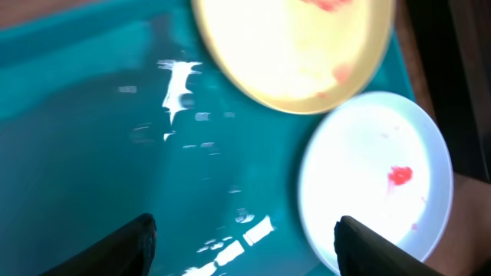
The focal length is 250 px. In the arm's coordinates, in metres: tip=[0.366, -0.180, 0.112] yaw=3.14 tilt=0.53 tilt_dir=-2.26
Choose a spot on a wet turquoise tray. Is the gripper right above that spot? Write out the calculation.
Wet turquoise tray: pixel (104, 165)
Going straight down, the gripper lands at: (196, 171)
Gap right in the picture ≈ -0.067 m
Gap up in the picture ≈ 0.008 m
Picture right, in the arm's axes = (cos(yaw), sin(yaw)) = (cos(3.14), sin(3.14)) = (-1.000, 0.002)
Picture up, in the arm's axes = (-sin(yaw), cos(yaw)) = (-0.002, -1.000)
Move = gap right * picture right + gap up * picture up = -0.067 * (-1.000, 0.002) + 0.008 * (-0.002, -1.000) = (0.067, -0.008) m
New position = tip + move = (0.366, -0.180) + (0.067, -0.008) = (0.433, -0.188) m
Distance to move = sqrt(0.067^2 + (-0.008)^2) = 0.067 m
Lined up (within 0.02 m)? 0.067 >= 0.02, so no
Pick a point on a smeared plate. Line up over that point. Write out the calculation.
Smeared plate: pixel (377, 139)
Going straight down, the gripper lands at: (196, 171)
Gap right in the picture ≈ 0.187 m
Gap up in the picture ≈ 0.025 m
Picture right, in the arm's axes = (cos(yaw), sin(yaw)) = (cos(3.14), sin(3.14)) = (-1.000, 0.002)
Picture up, in the arm's axes = (-sin(yaw), cos(yaw)) = (-0.002, -1.000)
Move = gap right * picture right + gap up * picture up = 0.187 * (-1.000, 0.002) + 0.025 * (-0.002, -1.000) = (-0.187, -0.025) m
New position = tip + move = (0.366, -0.180) + (-0.187, -0.025) = (0.179, -0.205) m
Distance to move = sqrt((-0.187)^2 + (-0.025)^2) = 0.189 m
Lined up before moving (within 0.02 m)? 0.189 >= 0.02, so no
